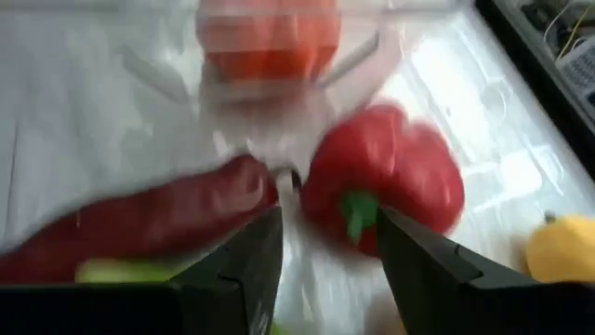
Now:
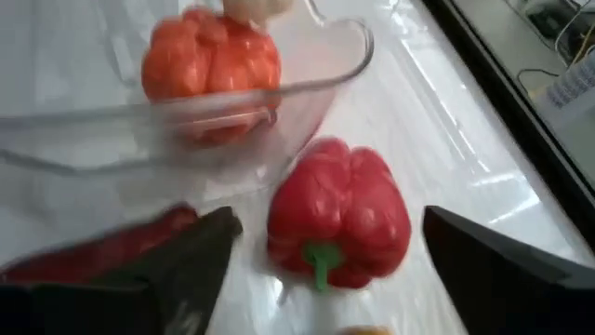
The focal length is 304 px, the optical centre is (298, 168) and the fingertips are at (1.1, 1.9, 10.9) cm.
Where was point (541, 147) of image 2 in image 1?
[570, 115]
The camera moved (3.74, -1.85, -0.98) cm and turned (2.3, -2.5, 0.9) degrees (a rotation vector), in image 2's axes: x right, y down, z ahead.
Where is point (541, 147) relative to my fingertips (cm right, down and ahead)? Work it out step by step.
In image 1: (570, 115)
Lens distortion: small
Corrected for the turn = (570, 115) rotated by (-2.3, 2.5, -0.9) degrees = (592, 121)
Disparity in x = 592 - 541 = 51 px
Pixels from centre = 592 - 298 = 294 px
Depth = (focal length * move right - pixels from centre * move ahead) / disparity = (304 * 3.74 - 294 * (-0.98)) / 51 = (1136.96 - (-288.12)) / 51 = 1425.08 / 51 = 27.9 cm
Right of the camera ≈ 22.6 cm
Down from the camera ≈ -2.0 cm
Offset = (right, down, depth) - fingertips = (22.6, -2.0, 27.9) - (1.1, 1.9, 10.9) = (21.5, -3.9, 17.0) cm
Would closing now pinch that exact spot? no
